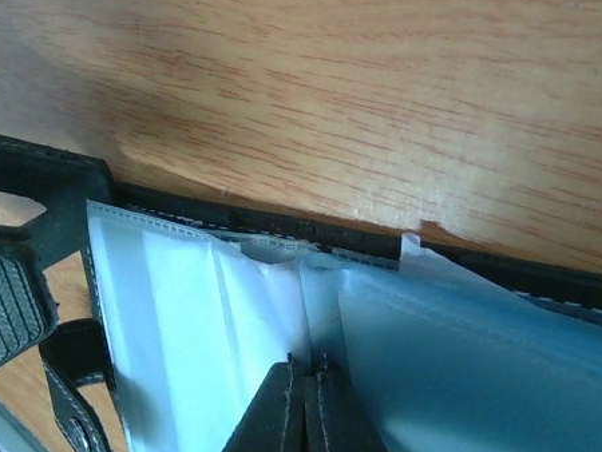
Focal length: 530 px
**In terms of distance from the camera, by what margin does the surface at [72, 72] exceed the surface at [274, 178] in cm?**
2.7 cm

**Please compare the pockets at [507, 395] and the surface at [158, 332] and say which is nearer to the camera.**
the pockets at [507, 395]

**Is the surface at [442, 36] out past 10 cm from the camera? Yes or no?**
no

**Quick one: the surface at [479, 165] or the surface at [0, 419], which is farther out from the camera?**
the surface at [0, 419]

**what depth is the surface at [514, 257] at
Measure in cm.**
6.9 cm

